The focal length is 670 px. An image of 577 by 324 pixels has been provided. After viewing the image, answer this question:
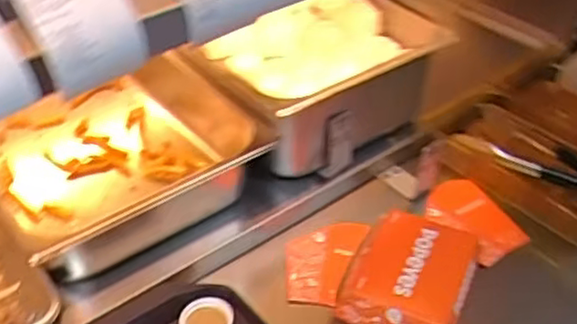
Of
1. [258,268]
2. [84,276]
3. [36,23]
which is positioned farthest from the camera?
[258,268]

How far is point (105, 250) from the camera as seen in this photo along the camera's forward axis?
30.97 inches

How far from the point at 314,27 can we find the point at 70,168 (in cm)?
40.1

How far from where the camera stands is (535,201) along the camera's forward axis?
93.5cm

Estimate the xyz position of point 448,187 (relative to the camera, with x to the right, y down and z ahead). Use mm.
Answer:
(228, 36, 960)

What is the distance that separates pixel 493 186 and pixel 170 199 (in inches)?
18.26

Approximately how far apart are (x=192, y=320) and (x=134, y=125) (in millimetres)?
368

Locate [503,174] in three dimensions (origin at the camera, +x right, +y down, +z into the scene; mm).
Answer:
(307, 18, 963)

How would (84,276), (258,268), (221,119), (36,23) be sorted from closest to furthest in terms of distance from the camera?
(36,23) < (84,276) < (258,268) < (221,119)

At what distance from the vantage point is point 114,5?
0.544 metres

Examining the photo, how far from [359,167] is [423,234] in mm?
164

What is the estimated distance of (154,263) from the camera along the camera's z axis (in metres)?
0.820

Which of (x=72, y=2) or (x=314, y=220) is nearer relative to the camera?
(x=72, y=2)

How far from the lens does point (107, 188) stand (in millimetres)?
915

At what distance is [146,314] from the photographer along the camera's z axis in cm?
77.2

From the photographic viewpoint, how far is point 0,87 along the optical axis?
1.642 feet

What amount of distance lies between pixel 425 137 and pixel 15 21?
2.143 ft

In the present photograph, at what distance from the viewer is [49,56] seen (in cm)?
51.9

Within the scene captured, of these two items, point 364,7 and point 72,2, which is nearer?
point 72,2

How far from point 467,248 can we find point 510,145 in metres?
0.291

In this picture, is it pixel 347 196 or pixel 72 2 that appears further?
pixel 347 196

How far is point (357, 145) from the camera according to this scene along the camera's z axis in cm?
95.3

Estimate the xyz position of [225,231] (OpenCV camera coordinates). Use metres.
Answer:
(-0.080, 0.089, 0.863)
